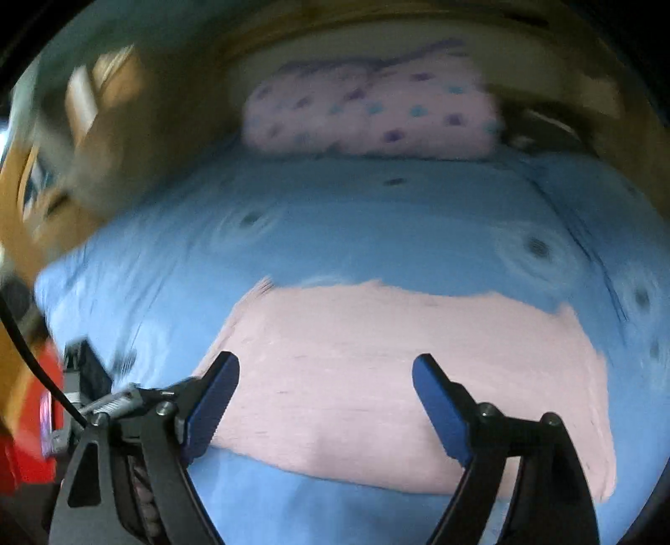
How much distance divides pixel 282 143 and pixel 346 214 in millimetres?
491

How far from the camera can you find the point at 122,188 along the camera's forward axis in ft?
2.747

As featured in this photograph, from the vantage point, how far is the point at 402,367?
0.861 feet

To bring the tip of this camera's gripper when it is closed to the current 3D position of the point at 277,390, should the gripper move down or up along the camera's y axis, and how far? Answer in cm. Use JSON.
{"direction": "down", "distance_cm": 7.7}

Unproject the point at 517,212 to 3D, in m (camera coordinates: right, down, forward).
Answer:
(0.434, -0.161, 0.444)

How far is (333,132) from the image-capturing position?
713 mm

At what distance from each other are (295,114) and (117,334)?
80.9cm

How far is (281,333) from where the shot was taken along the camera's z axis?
1.019 ft

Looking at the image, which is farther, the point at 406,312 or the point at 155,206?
the point at 155,206

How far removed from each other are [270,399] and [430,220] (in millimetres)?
422

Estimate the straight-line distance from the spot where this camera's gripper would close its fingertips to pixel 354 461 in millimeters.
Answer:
144

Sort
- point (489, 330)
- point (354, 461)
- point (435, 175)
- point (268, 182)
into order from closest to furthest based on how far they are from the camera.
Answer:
point (354, 461) → point (489, 330) → point (435, 175) → point (268, 182)

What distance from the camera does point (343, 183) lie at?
0.649m

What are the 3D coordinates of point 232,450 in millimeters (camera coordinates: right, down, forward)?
(-94, 169, 211)

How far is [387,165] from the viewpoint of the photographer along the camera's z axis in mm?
702

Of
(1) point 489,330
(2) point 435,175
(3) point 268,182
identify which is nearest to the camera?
(1) point 489,330

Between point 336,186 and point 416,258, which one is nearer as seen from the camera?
point 416,258

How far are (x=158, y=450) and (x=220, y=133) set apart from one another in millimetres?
1683

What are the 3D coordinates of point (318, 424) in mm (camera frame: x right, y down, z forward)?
(-7, 138, 226)

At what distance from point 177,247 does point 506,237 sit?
2.436 feet

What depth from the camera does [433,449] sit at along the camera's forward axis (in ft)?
0.614

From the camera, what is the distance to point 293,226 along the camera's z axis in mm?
534

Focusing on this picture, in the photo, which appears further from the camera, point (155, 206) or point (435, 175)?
point (155, 206)

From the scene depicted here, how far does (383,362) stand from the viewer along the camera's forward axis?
0.882ft

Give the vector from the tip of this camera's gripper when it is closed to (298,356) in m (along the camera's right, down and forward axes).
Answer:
(-0.031, 0.046, 0.155)

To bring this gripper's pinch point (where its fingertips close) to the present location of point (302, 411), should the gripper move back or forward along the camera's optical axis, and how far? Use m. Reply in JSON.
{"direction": "forward", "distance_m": 0.108}

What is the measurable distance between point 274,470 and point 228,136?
1689mm
